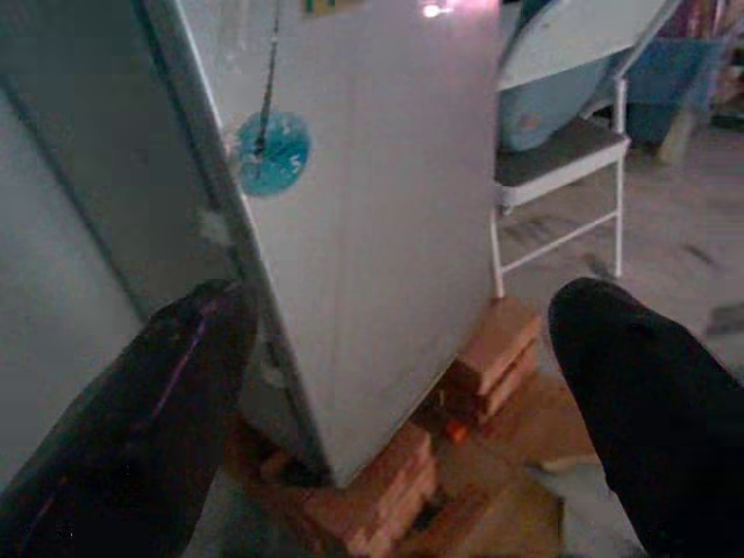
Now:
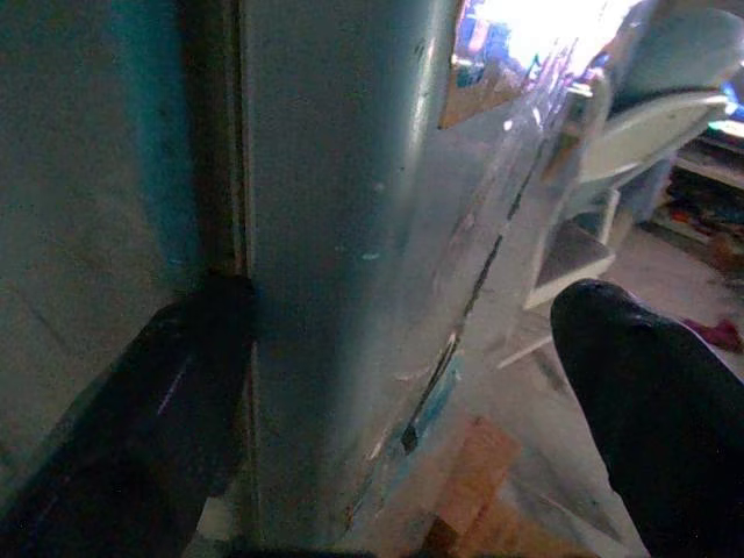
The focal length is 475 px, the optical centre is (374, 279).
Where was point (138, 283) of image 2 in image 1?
[138, 66]
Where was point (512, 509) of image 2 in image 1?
[559, 377]
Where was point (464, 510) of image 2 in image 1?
[491, 360]
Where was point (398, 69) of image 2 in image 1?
out of view
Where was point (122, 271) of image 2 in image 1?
[133, 63]
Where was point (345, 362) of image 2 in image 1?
[197, 74]
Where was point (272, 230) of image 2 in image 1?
[160, 30]
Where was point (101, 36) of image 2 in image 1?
out of view
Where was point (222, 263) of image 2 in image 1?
[156, 51]
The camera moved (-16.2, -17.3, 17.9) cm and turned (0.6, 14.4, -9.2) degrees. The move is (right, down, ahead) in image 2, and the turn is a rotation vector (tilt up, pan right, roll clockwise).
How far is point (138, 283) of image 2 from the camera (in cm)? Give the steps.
In image 1: (138, 66)
Lens distortion: small
With the camera's turn undone = (138, 66) rotated by (-0.6, -14.4, 9.2) degrees = (13, -15)
Disparity in y = -15 - 283 = -298 px
Pixels from centre = -15 - 279 = -294 px
Depth = (focal length * move down - pixels from centre * move ahead) / disparity = (475 * (-17.3) - (-294) * 17.9) / (-298) = (-8217.5 - (-5262.6)) / (-298) = -2954.9 / (-298) = 9.9 cm
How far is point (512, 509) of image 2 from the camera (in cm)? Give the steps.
In image 1: (559, 377)
Lens distortion: small
With the camera's turn undone = (559, 377) rotated by (-0.6, -14.4, 9.2) degrees = (415, 394)
Disparity in y = 394 - 509 = -115 px
Pixels from centre = 394 - 279 = 115 px
Depth = (focal length * move down - pixels from centre * move ahead) / disparity = (475 * (-17.3) - 115 * 17.9) / (-115) = (-8217.5 - 2058.5) / (-115) = -10276 / (-115) = 89.4 cm
